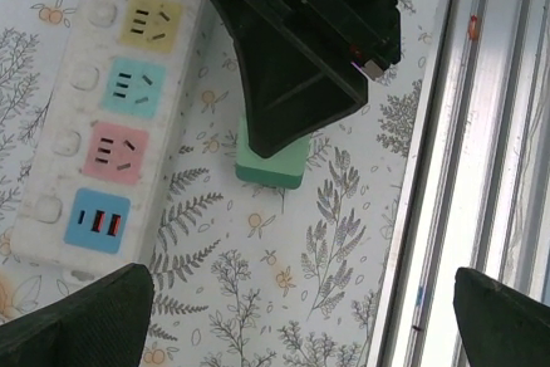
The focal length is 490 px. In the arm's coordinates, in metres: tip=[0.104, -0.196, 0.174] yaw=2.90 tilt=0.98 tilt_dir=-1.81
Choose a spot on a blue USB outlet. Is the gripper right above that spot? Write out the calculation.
Blue USB outlet: pixel (96, 226)
Going straight down, the gripper lands at: (306, 272)
Error right in the picture ≈ -0.125 m
Error up in the picture ≈ 0.027 m
Picture right, in the arm's axes = (cos(yaw), sin(yaw)) = (cos(2.90), sin(2.90)) = (-0.971, 0.239)
Picture up, in the arm's axes = (-sin(yaw), cos(yaw)) = (-0.239, -0.971)
Move = error right · picture right + error up · picture up = -0.125 · (-0.971, 0.239) + 0.027 · (-0.239, -0.971) = (0.115, -0.056) m
New position = tip + move = (0.104, -0.196) + (0.115, -0.056) = (0.219, -0.252) m
Distance to move = √(0.115² + (-0.056)²) = 0.128 m
Lined up (within 0.02 m)? 0.128 ≥ 0.02, so no
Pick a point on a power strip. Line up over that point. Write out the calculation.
Power strip: pixel (96, 189)
Going straight down, the gripper lands at: (306, 272)
Error right in the picture ≈ -0.125 m
Error up in the picture ≈ 0.049 m
Picture right, in the arm's axes = (cos(yaw), sin(yaw)) = (cos(2.90), sin(2.90)) = (-0.971, 0.239)
Picture up, in the arm's axes = (-sin(yaw), cos(yaw)) = (-0.239, -0.971)
Move = error right · picture right + error up · picture up = -0.125 · (-0.971, 0.239) + 0.049 · (-0.239, -0.971) = (0.110, -0.077) m
New position = tip + move = (0.104, -0.196) + (0.110, -0.077) = (0.214, -0.273) m
Distance to move = √(0.110² + (-0.077)²) = 0.134 m
Already lined up (within 0.02 m)? 0.134 ≥ 0.02, so no
